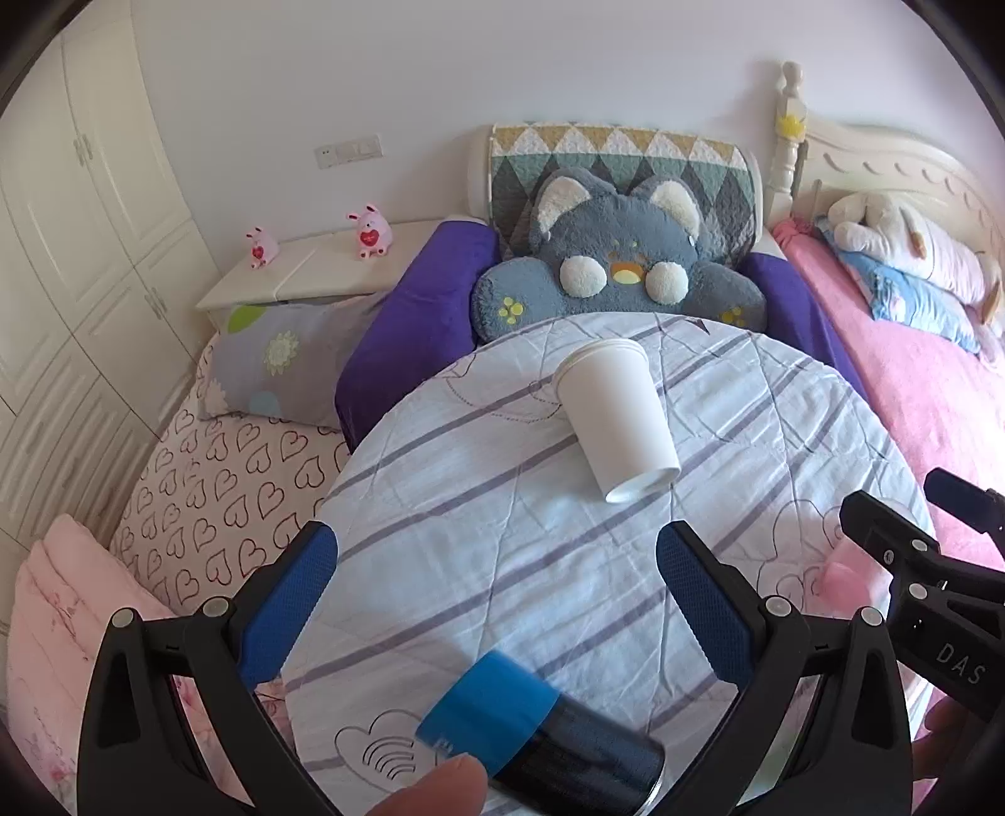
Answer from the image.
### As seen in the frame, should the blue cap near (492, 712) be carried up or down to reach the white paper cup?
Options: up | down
up

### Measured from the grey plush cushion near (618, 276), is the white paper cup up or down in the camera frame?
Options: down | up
down

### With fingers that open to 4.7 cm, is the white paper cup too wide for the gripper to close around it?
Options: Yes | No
Yes

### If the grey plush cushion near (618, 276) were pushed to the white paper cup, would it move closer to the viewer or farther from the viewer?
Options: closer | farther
closer

